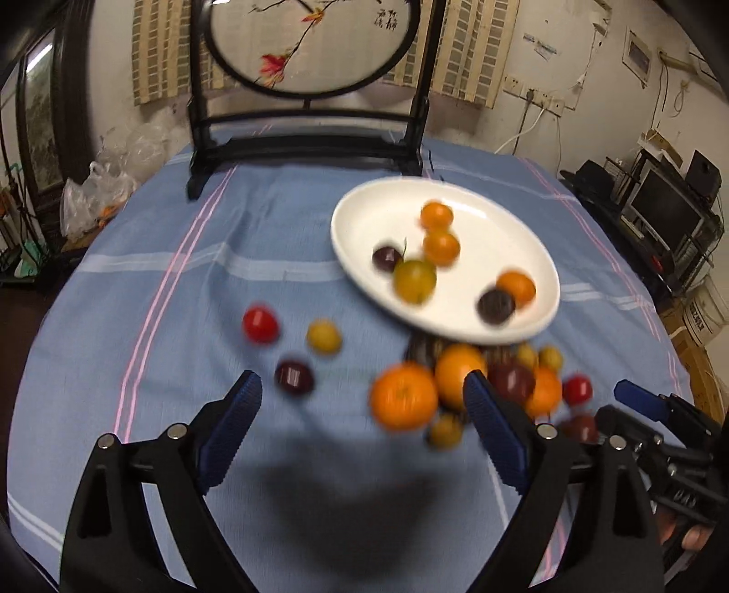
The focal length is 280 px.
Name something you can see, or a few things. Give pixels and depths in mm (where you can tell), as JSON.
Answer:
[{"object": "round table", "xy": [151, 283], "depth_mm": 227}, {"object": "yellow fruit", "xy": [324, 336], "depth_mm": 199}, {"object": "dark plum", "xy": [295, 377], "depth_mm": 174}, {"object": "red fruit", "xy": [260, 324], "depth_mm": 194}, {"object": "dark wooden screen", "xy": [315, 46]}, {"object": "white plate", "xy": [365, 215], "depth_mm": 310}]

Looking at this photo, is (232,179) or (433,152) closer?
(232,179)

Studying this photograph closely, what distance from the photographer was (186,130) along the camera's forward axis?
84.8 centimetres

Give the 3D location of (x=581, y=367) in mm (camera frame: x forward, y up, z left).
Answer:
(218, -71, -229)

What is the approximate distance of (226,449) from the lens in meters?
0.074

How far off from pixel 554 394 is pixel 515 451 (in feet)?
0.494

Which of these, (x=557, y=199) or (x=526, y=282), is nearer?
(x=526, y=282)

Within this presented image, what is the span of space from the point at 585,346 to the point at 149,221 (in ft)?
1.844

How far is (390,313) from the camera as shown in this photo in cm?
24.0

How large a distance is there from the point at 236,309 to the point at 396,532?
8.25 inches

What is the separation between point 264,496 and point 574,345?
32.1 centimetres

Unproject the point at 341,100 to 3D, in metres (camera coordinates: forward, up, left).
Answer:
(0.865, 0.752, 0.073)

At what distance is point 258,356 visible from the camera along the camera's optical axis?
0.657 feet

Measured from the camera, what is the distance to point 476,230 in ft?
1.091

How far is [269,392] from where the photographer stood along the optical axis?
181mm

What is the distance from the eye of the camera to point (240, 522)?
4.74 inches

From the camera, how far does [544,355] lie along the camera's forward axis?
0.207m

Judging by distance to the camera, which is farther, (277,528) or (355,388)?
(355,388)
